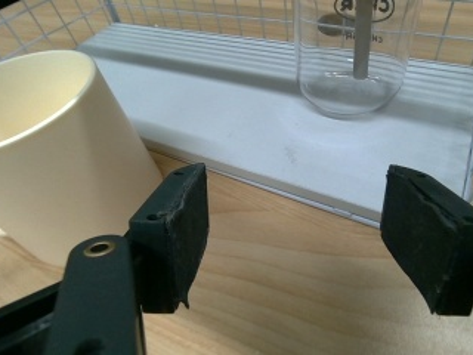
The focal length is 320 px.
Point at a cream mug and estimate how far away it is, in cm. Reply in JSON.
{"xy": [58, 173], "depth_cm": 13.6}
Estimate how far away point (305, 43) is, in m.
0.197
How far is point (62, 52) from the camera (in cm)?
16.0
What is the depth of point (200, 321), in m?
0.158
